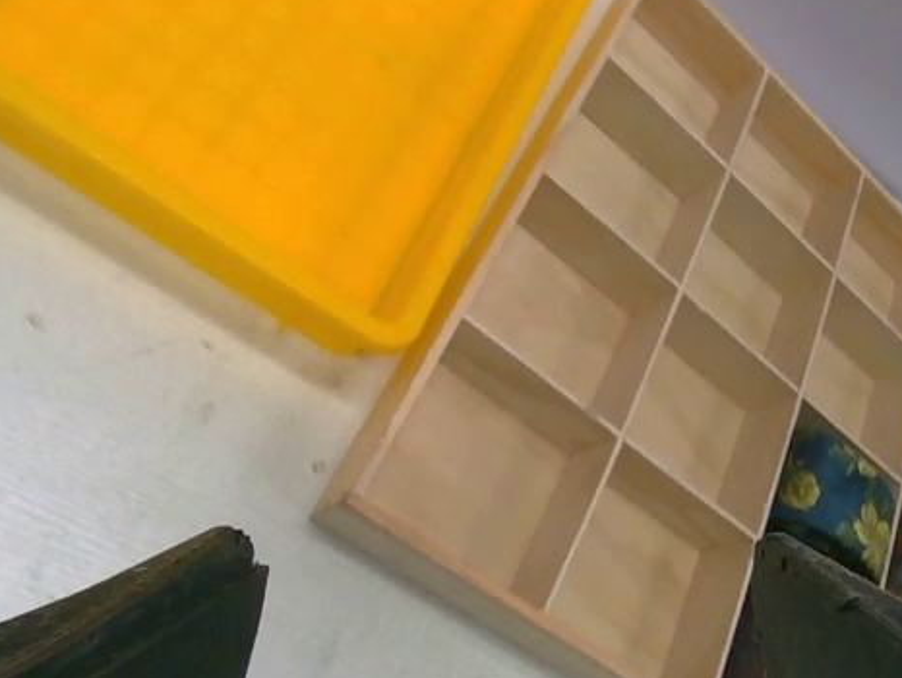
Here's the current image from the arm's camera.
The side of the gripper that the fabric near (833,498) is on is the right.
